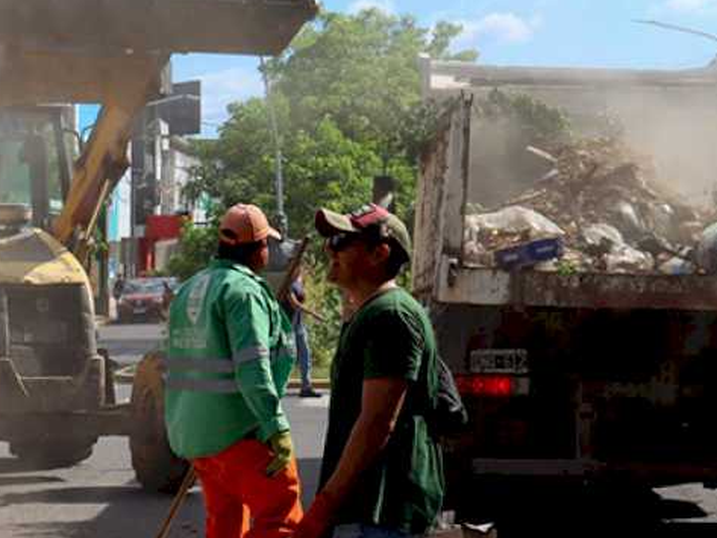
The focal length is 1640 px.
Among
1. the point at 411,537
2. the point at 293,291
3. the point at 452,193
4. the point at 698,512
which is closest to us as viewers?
the point at 411,537

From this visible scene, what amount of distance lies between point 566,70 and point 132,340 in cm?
3058

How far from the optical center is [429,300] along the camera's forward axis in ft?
32.3

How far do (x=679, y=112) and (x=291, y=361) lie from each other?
5916mm

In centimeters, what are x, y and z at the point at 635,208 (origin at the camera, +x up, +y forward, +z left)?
(39, 1079, -179)

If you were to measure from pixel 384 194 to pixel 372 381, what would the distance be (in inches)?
230

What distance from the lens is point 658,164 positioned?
38.5 feet

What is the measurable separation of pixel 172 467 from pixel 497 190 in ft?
9.84

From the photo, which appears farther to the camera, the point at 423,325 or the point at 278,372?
the point at 278,372

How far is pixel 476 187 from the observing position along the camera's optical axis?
1117 cm

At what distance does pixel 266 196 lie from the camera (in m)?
50.7

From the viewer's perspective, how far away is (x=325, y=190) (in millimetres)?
45841

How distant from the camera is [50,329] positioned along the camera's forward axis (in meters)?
12.0

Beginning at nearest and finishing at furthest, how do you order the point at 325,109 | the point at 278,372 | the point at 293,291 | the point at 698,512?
the point at 278,372 → the point at 698,512 → the point at 293,291 → the point at 325,109

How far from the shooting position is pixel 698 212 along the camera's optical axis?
10840mm

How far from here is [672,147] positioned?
11.9m

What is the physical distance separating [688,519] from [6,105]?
562 cm

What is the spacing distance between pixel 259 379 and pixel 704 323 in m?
3.73

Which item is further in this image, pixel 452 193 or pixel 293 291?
pixel 293 291

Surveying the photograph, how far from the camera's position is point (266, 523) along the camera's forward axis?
633cm

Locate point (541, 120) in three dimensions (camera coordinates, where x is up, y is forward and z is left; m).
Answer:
(1.06, 11.81, -1.30)

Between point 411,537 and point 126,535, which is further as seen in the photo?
point 126,535

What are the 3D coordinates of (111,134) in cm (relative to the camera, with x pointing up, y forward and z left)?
(101, 1223, 185)
